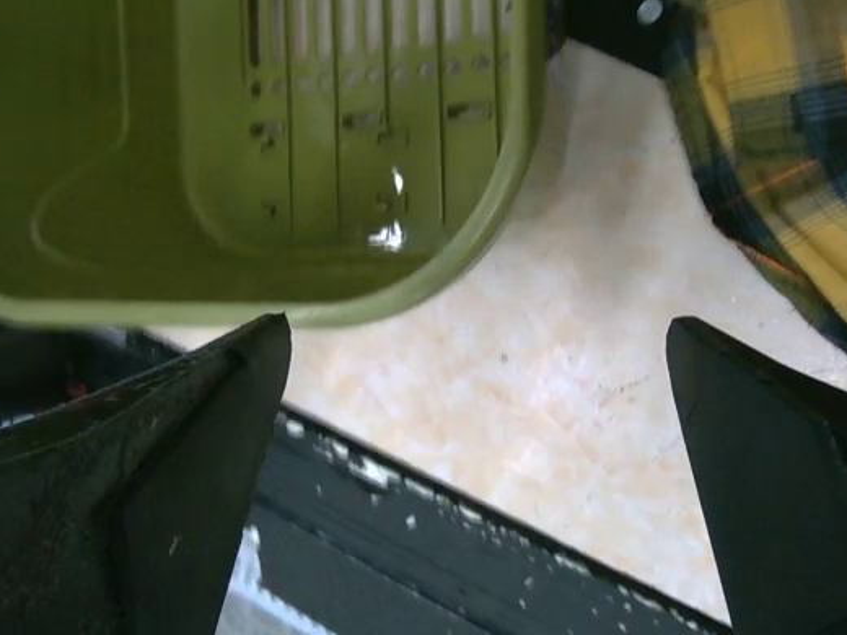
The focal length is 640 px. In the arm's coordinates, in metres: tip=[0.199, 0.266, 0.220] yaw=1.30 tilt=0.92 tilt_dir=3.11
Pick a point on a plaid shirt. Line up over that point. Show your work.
Plaid shirt: pixel (841, 64)
Where the gripper would land: (600, 292)
Gap right in the picture ≈ 0.112 m
Gap up in the picture ≈ 0.105 m
Picture right, in the arm's axes = (cos(yaw), sin(yaw)) = (cos(1.30), sin(1.30)) = (0.267, 0.964)
Picture up, in the arm's axes = (-sin(yaw), cos(yaw)) = (-0.964, 0.267)
Move = gap right × picture right + gap up × picture up = 0.112 × (0.267, 0.964) + 0.105 × (-0.964, 0.267) = (-0.071, 0.136) m
Goal = tip + move = (0.199, 0.266) + (-0.071, 0.136) = (0.128, 0.402) m
Length of the move = √((-0.071)² + 0.136²) = 0.153 m
Lined up before moving (within 0.02 m)? 0.153 ≥ 0.02, so no
